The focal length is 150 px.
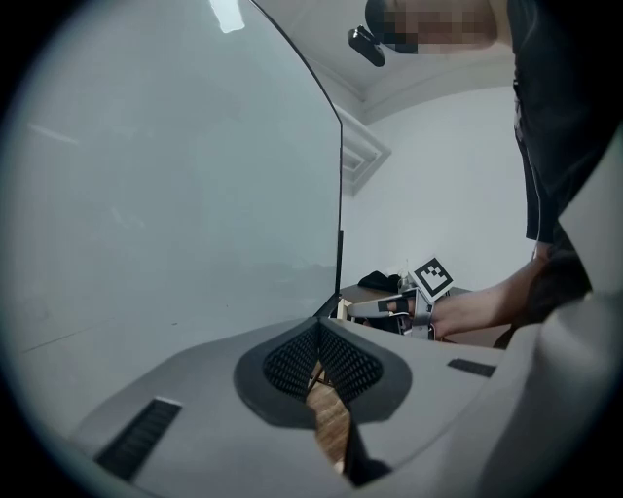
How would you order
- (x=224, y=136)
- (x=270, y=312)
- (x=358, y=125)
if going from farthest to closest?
(x=358, y=125), (x=270, y=312), (x=224, y=136)

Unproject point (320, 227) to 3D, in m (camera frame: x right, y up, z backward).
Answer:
(0.024, 0.072, -0.512)

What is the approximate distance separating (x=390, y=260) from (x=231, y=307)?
4.962 feet

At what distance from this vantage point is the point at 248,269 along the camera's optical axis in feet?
0.81

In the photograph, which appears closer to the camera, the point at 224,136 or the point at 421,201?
the point at 224,136

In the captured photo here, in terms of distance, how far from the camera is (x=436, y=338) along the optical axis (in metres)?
0.18

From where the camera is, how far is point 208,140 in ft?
0.49

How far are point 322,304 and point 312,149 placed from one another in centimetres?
58.5

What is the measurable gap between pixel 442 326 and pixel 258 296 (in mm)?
340

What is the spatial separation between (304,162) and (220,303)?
0.39 meters

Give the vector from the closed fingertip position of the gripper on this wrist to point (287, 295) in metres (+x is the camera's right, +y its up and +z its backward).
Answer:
(-0.075, -0.069, -0.253)

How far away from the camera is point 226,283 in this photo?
208mm

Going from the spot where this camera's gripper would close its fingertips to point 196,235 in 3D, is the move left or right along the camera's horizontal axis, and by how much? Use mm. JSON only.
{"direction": "left", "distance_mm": 162}

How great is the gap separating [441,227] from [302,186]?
128.4 cm

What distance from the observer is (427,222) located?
110.7 cm

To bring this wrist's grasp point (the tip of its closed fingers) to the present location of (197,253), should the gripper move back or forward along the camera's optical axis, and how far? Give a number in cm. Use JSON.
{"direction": "forward", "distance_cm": 5.5}

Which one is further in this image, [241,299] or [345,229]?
[345,229]

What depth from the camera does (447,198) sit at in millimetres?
949

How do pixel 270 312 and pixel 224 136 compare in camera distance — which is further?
pixel 270 312

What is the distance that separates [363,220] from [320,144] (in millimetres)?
1319

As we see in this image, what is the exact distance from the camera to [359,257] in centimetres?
170.9

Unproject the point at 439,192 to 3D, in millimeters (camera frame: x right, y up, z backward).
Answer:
(1082, 479, -994)

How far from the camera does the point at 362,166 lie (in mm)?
1589

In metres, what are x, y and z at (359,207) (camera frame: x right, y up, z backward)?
(0.546, 0.477, -1.678)

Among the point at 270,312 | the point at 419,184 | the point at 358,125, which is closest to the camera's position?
the point at 270,312

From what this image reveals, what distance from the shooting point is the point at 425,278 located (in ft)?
0.66

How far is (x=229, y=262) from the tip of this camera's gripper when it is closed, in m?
0.18
